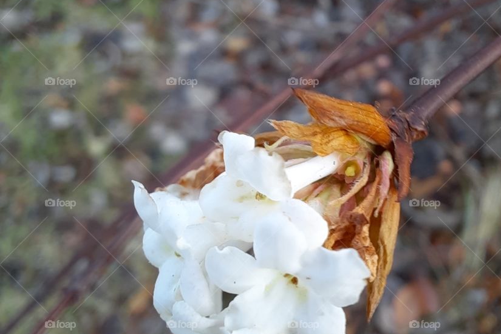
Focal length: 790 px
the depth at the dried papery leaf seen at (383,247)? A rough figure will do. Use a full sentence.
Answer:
The z-distance from the camera to the dried papery leaf seen at (383,247) is 84 mm.
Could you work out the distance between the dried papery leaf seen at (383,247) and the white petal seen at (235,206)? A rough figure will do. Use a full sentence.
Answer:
The 3D distance between the dried papery leaf seen at (383,247) and the white petal seen at (235,206) comes to 17 mm.
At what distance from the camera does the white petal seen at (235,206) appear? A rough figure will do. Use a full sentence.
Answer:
The distance from the camera to the white petal seen at (235,206) is 79 mm.
